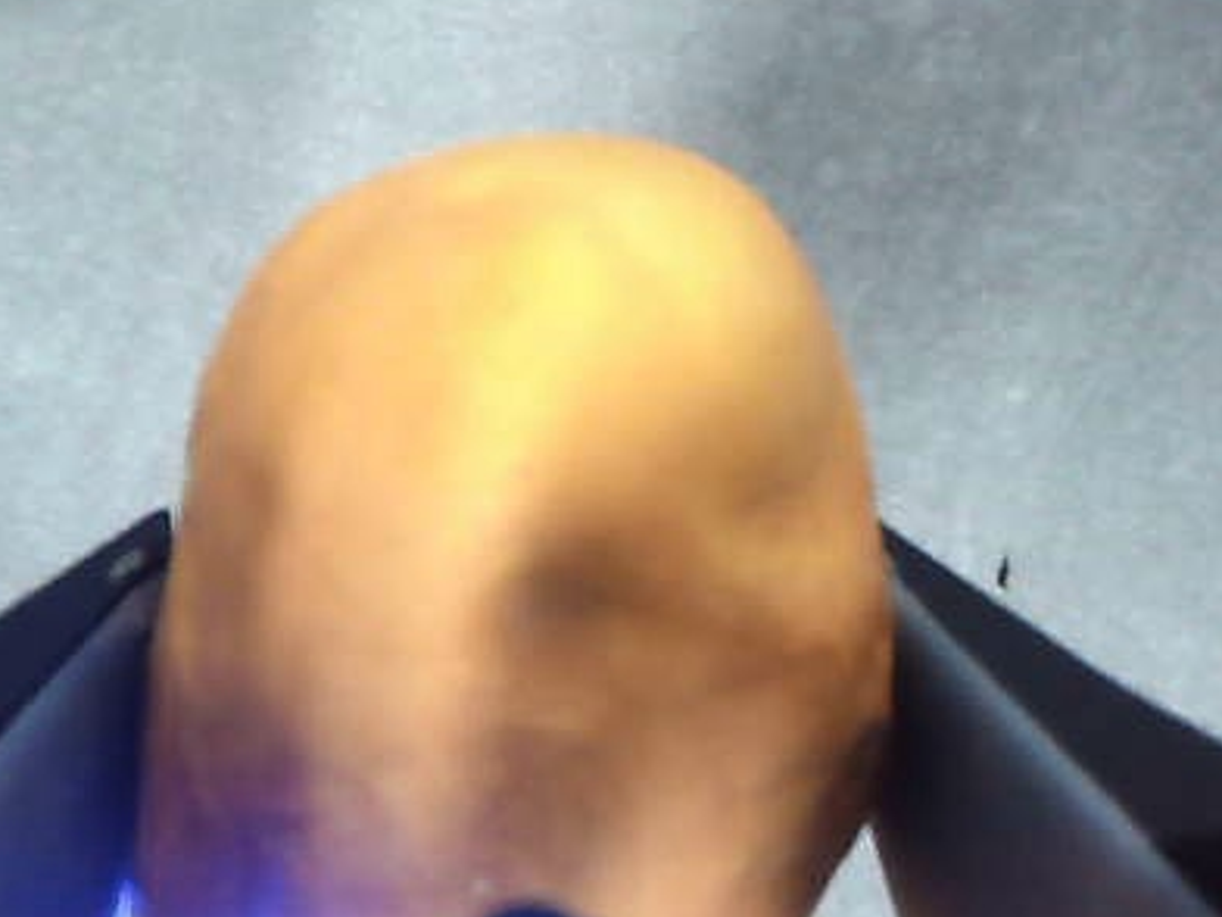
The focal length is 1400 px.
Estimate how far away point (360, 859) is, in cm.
8.6
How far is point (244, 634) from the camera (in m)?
0.093
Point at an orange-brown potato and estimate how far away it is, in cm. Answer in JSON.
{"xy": [528, 625], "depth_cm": 8.5}
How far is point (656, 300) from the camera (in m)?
0.095
